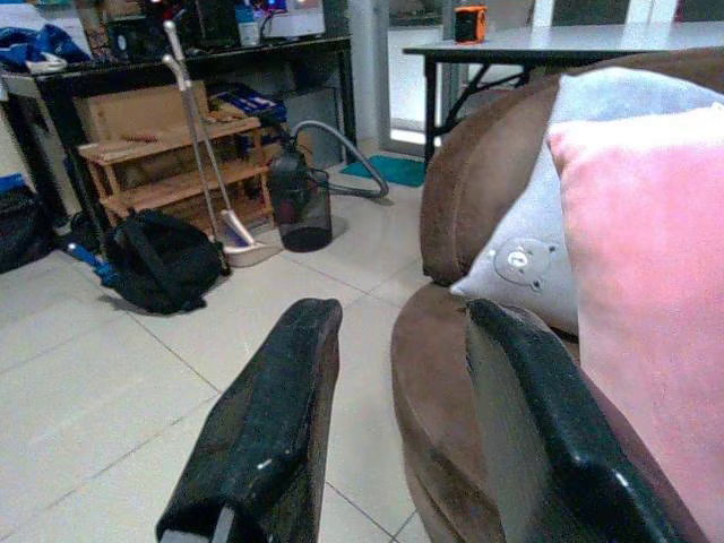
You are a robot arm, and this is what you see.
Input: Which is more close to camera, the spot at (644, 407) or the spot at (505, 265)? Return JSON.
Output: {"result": "spot at (644, 407)"}
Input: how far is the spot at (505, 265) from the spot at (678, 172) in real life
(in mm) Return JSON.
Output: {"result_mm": 329}
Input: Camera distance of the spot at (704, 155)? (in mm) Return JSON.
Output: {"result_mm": 314}
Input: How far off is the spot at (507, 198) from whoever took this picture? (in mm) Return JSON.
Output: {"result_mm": 732}
